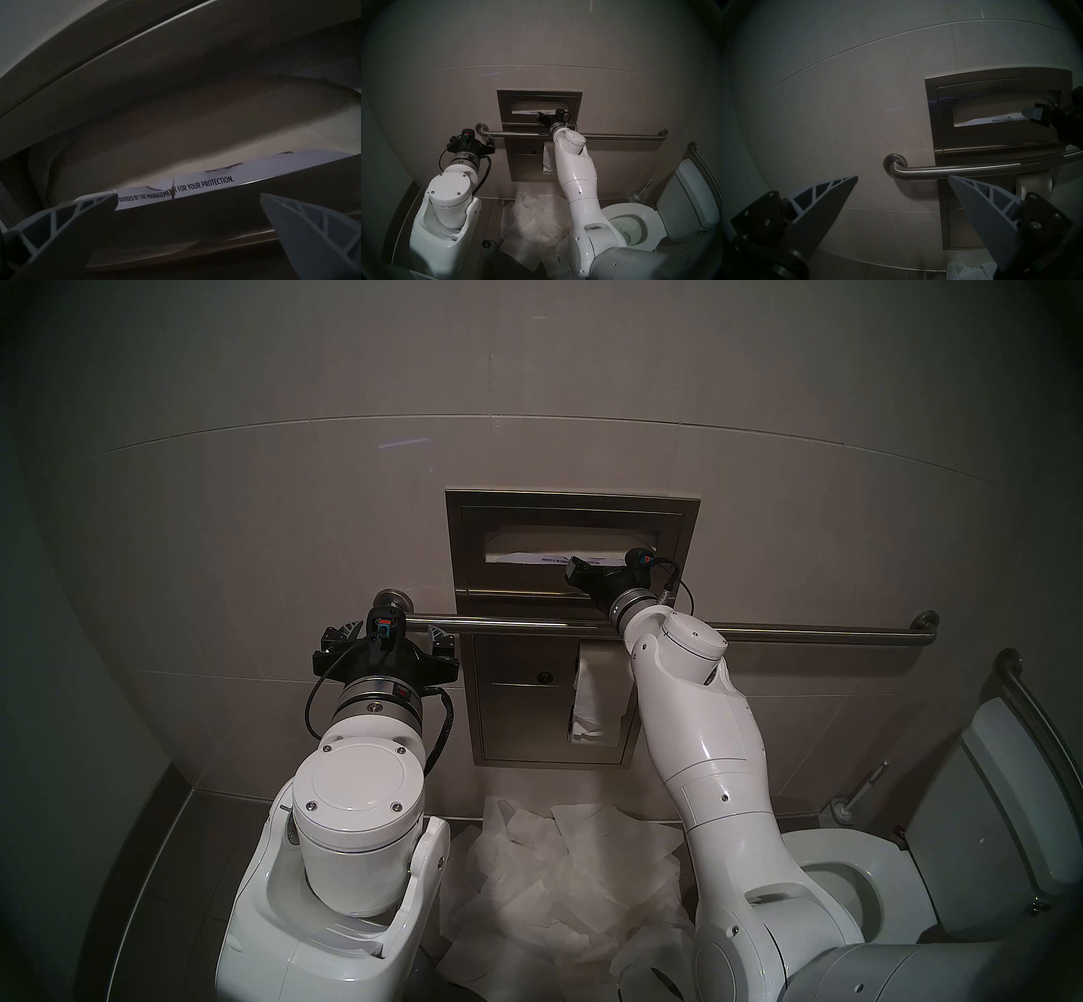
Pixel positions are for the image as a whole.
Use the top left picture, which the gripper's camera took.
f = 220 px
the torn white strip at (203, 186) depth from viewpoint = 16 centimeters
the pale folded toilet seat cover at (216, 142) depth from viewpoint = 16 centimeters
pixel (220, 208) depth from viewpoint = 16 centimeters
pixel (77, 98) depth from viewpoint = 14 centimeters
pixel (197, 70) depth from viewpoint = 12 centimeters
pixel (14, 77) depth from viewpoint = 15 centimeters
